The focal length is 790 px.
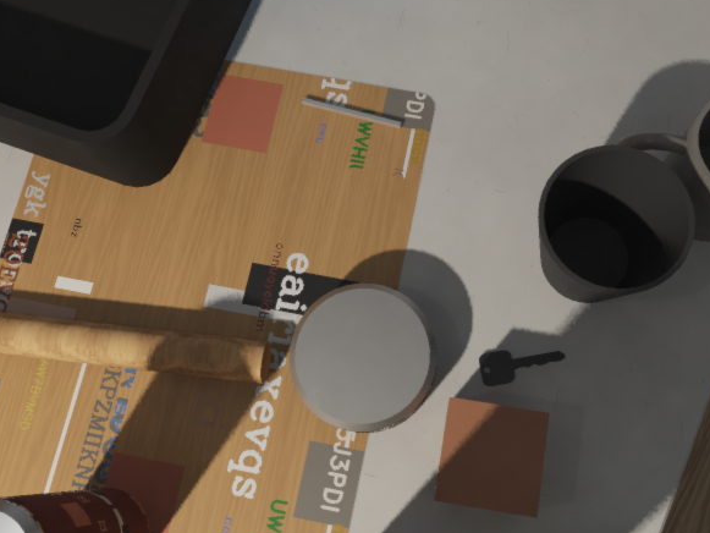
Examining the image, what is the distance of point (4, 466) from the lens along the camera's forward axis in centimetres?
49.2

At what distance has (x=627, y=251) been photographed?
480mm

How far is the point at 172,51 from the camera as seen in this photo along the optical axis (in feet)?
1.549

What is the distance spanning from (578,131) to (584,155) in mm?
102

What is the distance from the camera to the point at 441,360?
48.1 cm

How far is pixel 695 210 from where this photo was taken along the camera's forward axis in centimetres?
44.4

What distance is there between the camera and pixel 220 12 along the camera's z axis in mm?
513

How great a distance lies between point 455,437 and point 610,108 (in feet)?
0.802

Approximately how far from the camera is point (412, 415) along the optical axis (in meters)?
0.468

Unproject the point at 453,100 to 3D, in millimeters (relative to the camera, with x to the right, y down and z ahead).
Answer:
(66, -110, 520)

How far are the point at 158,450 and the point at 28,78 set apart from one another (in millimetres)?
265

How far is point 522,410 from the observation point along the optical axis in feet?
1.366

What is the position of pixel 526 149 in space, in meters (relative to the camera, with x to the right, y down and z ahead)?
(0.112, -0.076, 0.507)

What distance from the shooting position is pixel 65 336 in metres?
0.481

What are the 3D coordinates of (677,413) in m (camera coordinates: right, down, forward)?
(0.193, 0.088, 0.459)
